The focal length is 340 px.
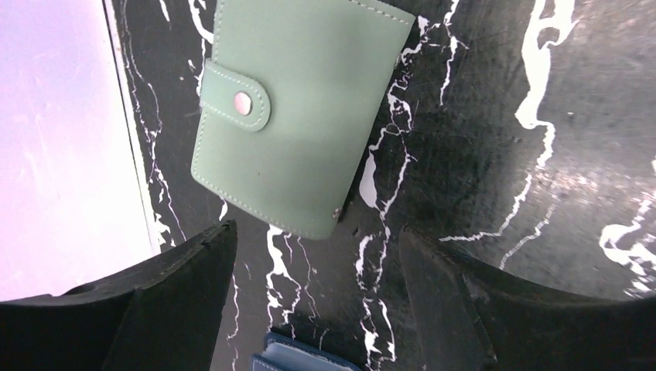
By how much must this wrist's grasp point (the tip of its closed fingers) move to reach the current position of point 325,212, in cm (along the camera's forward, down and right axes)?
(0.7, -0.6, 0.4)

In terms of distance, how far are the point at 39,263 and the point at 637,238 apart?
31.7 cm

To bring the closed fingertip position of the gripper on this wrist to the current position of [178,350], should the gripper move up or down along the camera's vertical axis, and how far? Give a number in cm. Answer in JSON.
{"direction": "down", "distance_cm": 2.6}

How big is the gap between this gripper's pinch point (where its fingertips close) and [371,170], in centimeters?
3.7

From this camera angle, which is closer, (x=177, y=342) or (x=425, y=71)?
(x=177, y=342)

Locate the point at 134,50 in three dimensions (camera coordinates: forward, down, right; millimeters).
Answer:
(182, -76, -103)

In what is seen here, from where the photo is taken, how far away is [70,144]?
0.704 ft

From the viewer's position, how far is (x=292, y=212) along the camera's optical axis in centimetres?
15.6

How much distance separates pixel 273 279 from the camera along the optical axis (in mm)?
209

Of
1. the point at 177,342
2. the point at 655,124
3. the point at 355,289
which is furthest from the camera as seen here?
the point at 355,289

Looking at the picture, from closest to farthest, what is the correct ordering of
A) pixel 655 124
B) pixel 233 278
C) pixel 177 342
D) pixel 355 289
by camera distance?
pixel 177 342 < pixel 655 124 < pixel 355 289 < pixel 233 278

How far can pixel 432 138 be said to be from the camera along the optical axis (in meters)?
0.139

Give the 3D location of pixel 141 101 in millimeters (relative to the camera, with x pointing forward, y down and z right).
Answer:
(194, -51, -105)

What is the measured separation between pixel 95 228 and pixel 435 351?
0.243 m

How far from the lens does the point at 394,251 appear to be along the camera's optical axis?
167 mm

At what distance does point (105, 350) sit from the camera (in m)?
0.060

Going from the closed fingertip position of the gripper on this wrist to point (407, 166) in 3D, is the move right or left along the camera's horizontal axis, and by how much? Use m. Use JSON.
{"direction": "right", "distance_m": 0.040}

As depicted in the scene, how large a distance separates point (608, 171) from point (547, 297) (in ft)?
0.277

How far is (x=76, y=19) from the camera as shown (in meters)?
0.188

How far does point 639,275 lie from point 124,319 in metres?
0.175

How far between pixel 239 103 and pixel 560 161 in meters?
0.127

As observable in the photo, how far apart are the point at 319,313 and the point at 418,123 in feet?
0.425

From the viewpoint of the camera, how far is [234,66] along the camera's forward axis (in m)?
0.137

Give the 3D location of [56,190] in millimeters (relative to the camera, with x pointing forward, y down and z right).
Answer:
(215, 1, -173)

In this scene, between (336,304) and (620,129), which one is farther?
(336,304)

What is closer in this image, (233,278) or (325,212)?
(325,212)

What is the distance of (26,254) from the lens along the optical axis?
207 mm
